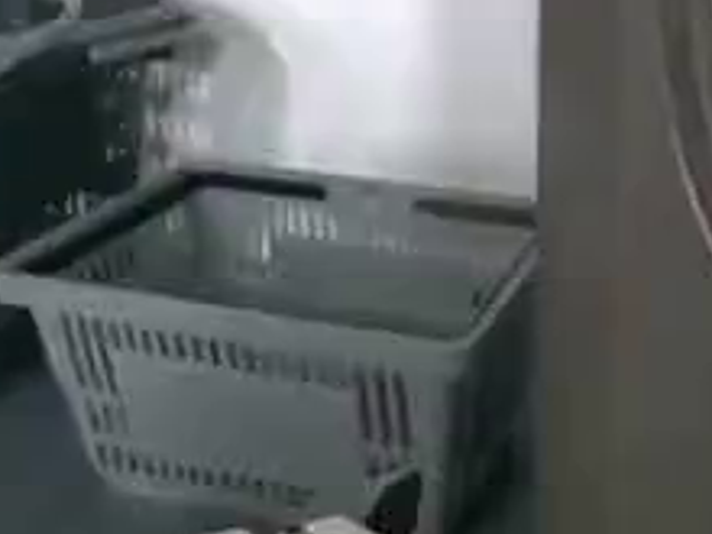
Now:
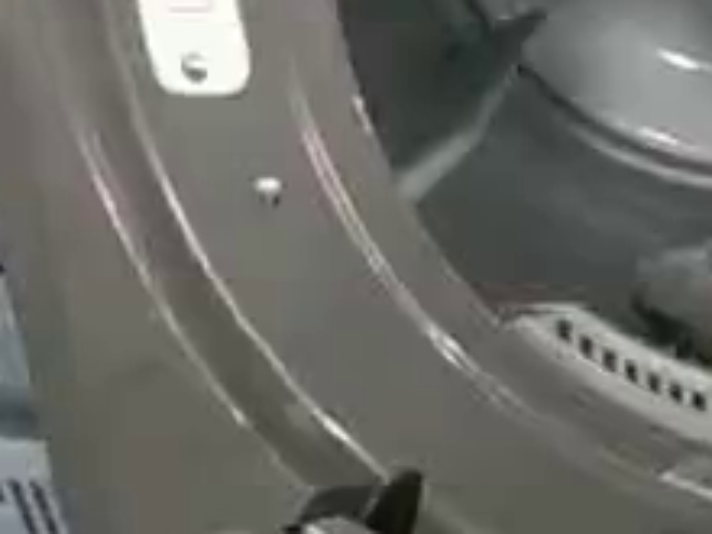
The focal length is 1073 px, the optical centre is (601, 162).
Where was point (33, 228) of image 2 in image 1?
[598, 132]
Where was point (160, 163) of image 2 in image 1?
[706, 88]
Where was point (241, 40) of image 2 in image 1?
out of view
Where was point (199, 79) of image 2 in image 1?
out of view
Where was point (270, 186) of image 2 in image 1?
out of view
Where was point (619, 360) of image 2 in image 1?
out of view
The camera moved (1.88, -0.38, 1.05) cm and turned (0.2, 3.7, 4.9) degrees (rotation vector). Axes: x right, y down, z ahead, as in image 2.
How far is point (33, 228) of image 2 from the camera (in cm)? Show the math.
Match in image 1: (598, 132)
Lens distortion: small
With the camera's turn undone = (598, 132) rotated by (-0.2, -3.7, -4.9) degrees = (526, 139)
Shift in x = 526 − 33 = 493 px
Pixels from centre = 526 − 601 = -75 px
Depth = (focal length × move right − pixels from centre × move ahead) ÷ shift = (1073 × 1.88 − (-75) × 1.05) ÷ 493 = (2017.24 − (-78.75)) ÷ 493 = 2095.99 ÷ 493 = 4.3 cm
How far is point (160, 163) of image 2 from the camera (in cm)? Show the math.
Match in image 1: (706, 88)
Lens distortion: small
With the camera's turn undone = (706, 88) rotated by (-0.2, -3.7, -4.9) degrees = (630, 86)
Shift in x = 630 − 160 = 470 px
Pixels from centre = 630 − 601 = 29 px
Depth = (focal length × move right − pixels from centre × move ahead) ÷ shift = (1073 × 1.88 − 29 × 1.05) ÷ 470 = (2017.24 − 30.45) ÷ 470 = 1986.79 ÷ 470 = 4.2 cm
